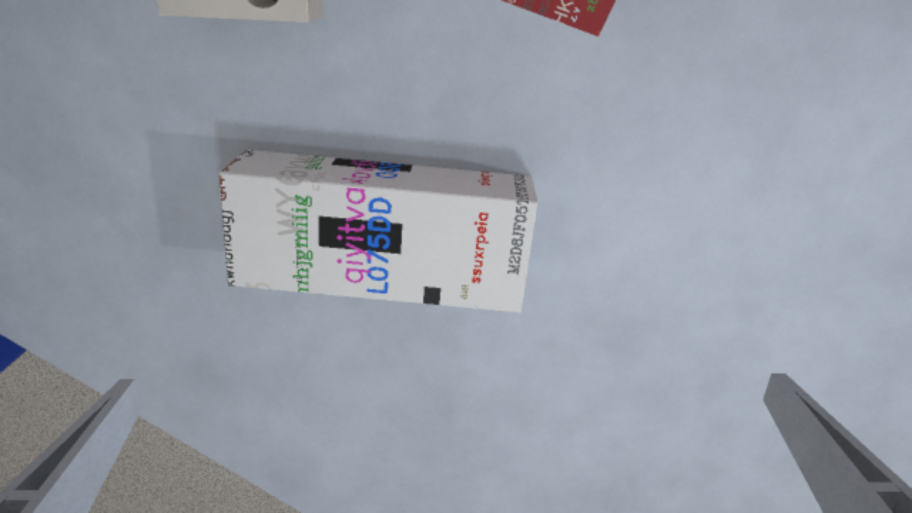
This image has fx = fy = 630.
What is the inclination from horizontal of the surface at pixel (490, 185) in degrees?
90 degrees.

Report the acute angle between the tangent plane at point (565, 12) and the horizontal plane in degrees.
15 degrees.

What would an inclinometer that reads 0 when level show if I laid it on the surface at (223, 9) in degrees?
1 degree.

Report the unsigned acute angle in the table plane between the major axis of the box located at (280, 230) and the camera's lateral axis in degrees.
5 degrees.

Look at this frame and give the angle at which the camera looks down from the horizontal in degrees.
65 degrees.

